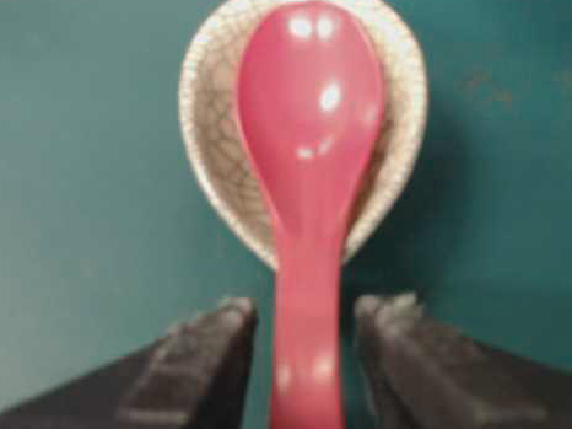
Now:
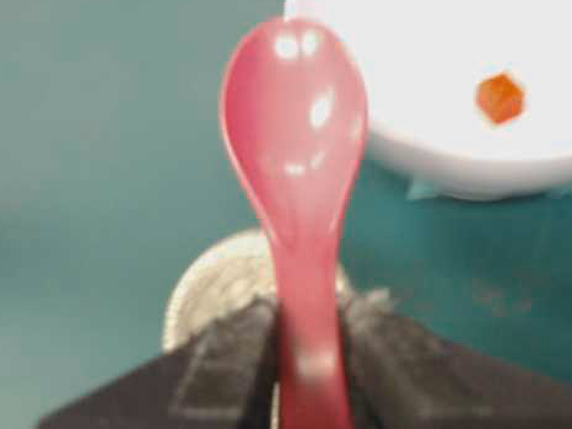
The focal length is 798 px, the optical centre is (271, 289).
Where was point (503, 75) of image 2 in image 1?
out of view
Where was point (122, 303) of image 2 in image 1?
[122, 68]
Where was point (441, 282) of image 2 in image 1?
[523, 67]
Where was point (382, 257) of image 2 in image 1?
[451, 34]
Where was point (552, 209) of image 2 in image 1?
out of view
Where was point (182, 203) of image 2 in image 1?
out of view
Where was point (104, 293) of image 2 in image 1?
[101, 55]
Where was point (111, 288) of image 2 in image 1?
[109, 50]
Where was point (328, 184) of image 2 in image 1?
moved
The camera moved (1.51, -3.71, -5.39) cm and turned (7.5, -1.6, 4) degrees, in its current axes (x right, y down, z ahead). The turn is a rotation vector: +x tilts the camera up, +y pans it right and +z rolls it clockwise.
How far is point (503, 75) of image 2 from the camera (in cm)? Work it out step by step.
In image 1: out of view, so can't triangulate
Depth by eye ≈ 31.5 cm
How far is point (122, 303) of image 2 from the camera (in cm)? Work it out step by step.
In image 1: (122, 68)
Lens distortion: small
Without the rotation = (122, 68) rotated by (-7.5, 1.6, -4) degrees = (138, 188)
Disparity in y = 188 − 303 = -115 px
Pixels from centre = 188 − 289 = -101 px
Depth = (focal length × move down − pixels from centre × move ahead) / disparity = (798 × (-3.71) − (-101) × (-5.39)) / (-115) = (-2960.58 − 544.39) / (-115) = -3504.97 / (-115) = 30.5 cm
